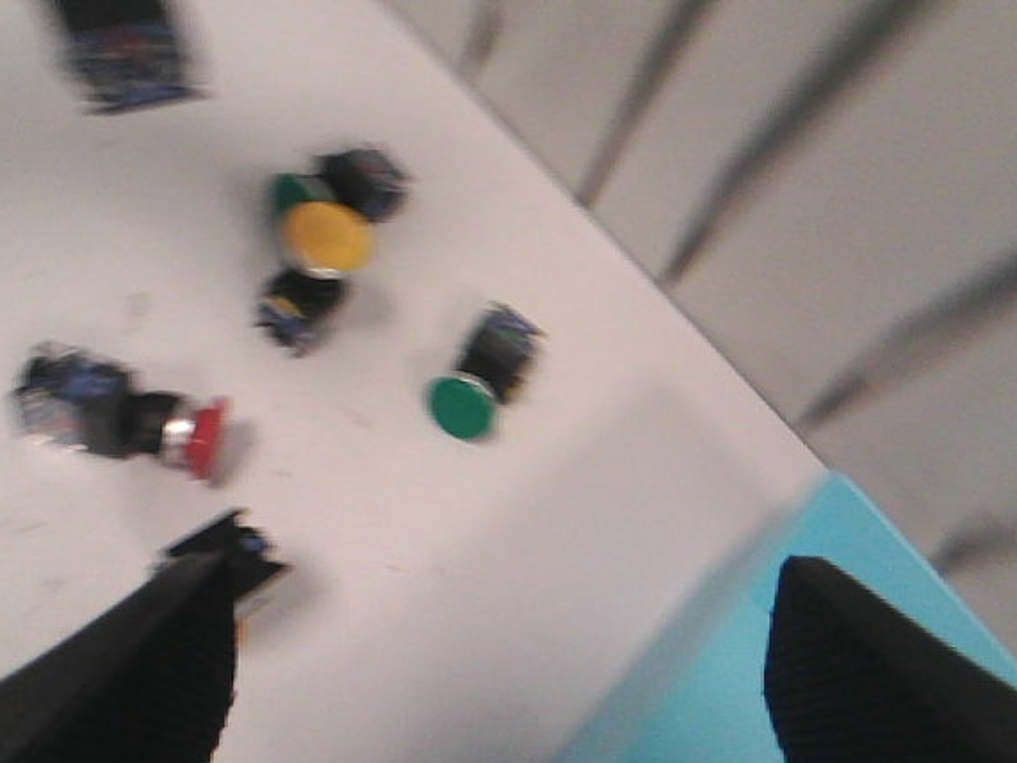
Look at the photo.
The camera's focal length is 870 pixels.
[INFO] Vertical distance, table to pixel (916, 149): 20 centimeters
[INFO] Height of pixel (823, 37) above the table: 20 centimeters
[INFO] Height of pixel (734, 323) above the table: 3 centimeters
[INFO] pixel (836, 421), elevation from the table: 3 centimeters
